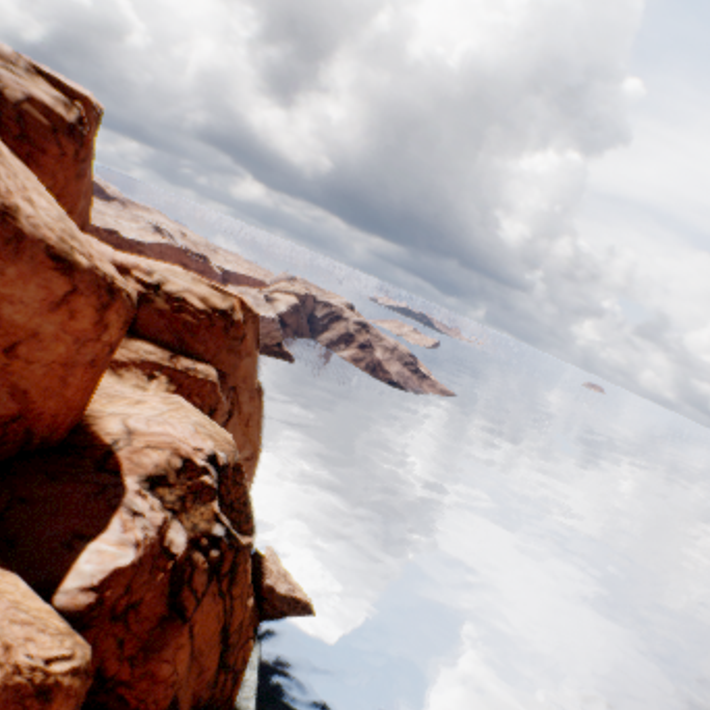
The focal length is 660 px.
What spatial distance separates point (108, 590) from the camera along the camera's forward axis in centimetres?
2242

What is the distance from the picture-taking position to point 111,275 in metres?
29.1

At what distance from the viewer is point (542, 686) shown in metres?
50.8

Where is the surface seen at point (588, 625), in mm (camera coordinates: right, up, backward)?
(24749, -28777, -65213)

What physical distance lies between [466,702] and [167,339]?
33.4m

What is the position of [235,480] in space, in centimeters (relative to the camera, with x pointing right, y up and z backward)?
(-586, -649, -3325)

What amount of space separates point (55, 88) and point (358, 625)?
39.6m

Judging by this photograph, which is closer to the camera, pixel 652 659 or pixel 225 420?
pixel 225 420

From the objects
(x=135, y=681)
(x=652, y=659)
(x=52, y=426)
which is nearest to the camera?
(x=135, y=681)

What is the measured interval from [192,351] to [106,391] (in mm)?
12365

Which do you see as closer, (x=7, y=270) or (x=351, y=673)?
(x=7, y=270)

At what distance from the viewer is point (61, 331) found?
27.0 metres

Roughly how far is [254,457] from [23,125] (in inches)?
1214

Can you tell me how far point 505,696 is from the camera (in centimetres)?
4760

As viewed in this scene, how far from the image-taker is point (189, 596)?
87.9 feet

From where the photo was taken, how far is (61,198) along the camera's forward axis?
33.5 meters

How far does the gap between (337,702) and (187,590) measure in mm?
19503

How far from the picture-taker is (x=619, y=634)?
66.0 metres

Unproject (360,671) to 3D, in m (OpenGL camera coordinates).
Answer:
(0.41, -22.50, -44.44)

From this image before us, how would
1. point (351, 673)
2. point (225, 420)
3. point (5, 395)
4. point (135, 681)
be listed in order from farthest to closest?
point (225, 420), point (351, 673), point (5, 395), point (135, 681)

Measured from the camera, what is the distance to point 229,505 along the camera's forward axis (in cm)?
3267

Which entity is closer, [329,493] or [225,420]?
[225,420]

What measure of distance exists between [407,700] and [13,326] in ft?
113
